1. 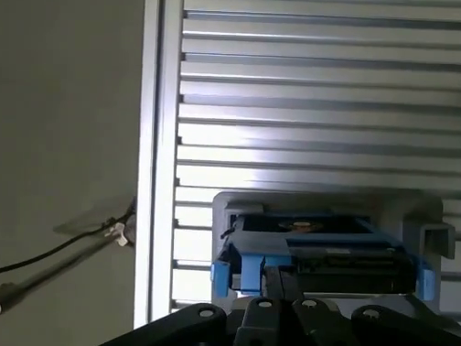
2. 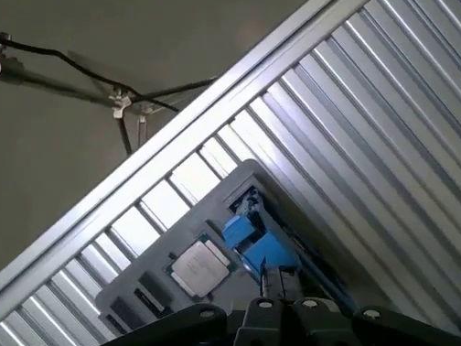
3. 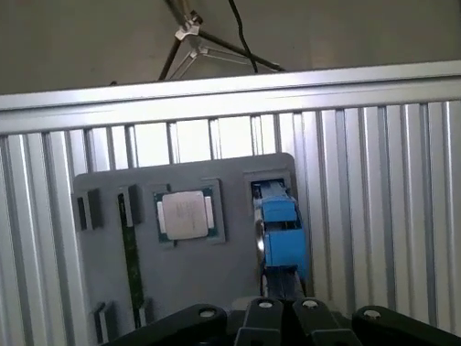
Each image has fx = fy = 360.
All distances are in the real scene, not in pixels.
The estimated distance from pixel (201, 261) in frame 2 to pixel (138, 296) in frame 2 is 2.5 inches.
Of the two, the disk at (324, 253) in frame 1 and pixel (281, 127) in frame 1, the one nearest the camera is the disk at (324, 253) in frame 1.
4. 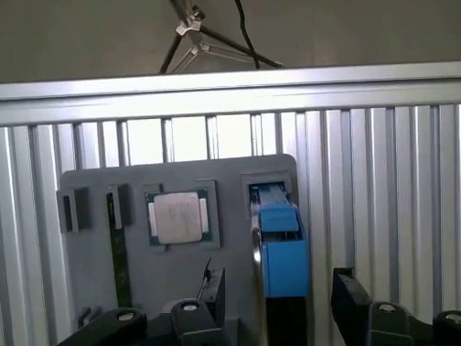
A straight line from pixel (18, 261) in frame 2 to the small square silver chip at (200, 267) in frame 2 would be 7.2 inches long.
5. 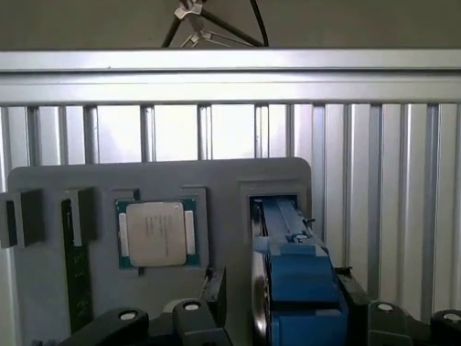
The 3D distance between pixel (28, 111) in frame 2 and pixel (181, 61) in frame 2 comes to 20.5 inches.
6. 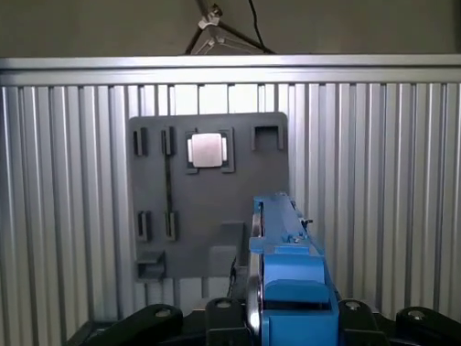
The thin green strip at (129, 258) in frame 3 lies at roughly 12.8 inches from the camera.
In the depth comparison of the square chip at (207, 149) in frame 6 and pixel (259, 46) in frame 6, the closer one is the square chip at (207, 149) in frame 6.
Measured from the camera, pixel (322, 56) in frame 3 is 43.9 inches away.
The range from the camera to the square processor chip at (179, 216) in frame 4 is 12.0 inches.
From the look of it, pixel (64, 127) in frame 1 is 46.8 inches from the camera.
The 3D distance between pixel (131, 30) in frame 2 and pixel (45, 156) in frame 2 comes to 19.3 inches.
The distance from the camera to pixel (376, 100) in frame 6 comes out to 18.2 inches.
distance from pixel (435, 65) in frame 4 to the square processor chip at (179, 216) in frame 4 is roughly 10.3 inches
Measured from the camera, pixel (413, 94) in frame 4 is 12.3 inches away.
